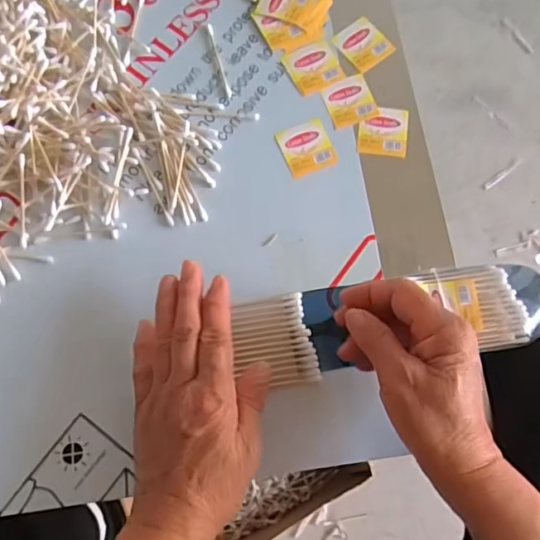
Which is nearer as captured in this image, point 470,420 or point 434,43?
point 470,420

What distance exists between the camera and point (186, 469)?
0.305m

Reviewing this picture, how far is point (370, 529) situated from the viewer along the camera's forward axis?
75.7 centimetres

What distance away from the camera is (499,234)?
0.882 m

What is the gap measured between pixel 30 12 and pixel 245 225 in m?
0.240

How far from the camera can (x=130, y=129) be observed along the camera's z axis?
417mm

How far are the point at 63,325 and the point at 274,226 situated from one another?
0.176m

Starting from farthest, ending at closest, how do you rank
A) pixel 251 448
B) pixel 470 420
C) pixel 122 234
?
pixel 122 234
pixel 251 448
pixel 470 420

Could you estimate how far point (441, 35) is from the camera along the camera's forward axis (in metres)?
0.967

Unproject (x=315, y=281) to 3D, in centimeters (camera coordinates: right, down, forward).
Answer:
(3.4, 0.8, 40.0)

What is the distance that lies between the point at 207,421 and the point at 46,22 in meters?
0.353

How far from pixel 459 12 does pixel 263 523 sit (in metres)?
0.940

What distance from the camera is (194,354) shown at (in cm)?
33.5

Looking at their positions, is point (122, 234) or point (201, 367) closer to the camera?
point (201, 367)

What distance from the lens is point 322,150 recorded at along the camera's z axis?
429mm

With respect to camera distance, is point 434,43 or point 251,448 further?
point 434,43

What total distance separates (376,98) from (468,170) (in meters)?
0.532

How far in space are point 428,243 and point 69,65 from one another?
321 millimetres

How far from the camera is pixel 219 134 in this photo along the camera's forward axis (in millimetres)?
431

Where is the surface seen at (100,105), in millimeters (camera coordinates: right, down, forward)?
(-138, -134, 436)

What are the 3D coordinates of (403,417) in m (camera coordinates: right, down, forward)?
(0.073, 0.080, 0.290)

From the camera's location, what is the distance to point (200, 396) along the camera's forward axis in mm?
318

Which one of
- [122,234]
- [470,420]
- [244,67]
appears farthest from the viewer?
[244,67]
